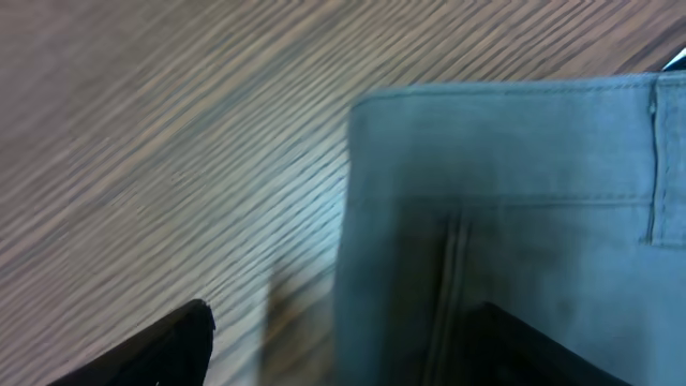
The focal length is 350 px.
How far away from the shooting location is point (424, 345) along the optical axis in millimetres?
118

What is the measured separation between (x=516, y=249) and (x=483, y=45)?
0.081 meters

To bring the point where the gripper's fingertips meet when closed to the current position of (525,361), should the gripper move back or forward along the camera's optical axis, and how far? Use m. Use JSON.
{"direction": "back", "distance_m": 0.027}

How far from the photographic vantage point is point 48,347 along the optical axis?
0.498 ft

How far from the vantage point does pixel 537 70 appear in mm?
134

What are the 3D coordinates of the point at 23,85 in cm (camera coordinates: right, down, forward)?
(-15.5, -5.2, 16.9)

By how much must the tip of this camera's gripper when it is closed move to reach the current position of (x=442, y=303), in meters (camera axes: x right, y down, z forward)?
(0.034, 0.003, 0.022)

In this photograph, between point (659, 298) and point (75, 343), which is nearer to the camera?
point (659, 298)

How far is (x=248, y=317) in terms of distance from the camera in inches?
5.52

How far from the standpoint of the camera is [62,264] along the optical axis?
15.5 centimetres

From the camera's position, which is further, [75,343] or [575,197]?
[75,343]

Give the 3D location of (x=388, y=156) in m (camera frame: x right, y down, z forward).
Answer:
(0.018, -0.013, 0.126)

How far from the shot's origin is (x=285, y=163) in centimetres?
14.5

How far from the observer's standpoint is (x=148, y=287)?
0.148 meters

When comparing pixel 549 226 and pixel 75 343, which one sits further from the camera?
pixel 75 343

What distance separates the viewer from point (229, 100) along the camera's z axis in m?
0.152

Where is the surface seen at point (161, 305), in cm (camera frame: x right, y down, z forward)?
(-7.6, 4.8, 14.6)

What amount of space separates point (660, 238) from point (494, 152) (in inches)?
2.23

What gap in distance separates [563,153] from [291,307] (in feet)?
0.371

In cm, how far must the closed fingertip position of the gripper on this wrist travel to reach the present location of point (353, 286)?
3.7

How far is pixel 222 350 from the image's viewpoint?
140 mm

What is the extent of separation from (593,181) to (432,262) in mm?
58

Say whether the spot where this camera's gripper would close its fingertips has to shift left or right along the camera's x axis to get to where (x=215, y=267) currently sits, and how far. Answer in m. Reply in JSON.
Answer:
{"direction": "left", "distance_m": 0.051}

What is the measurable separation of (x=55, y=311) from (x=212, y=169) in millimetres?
96
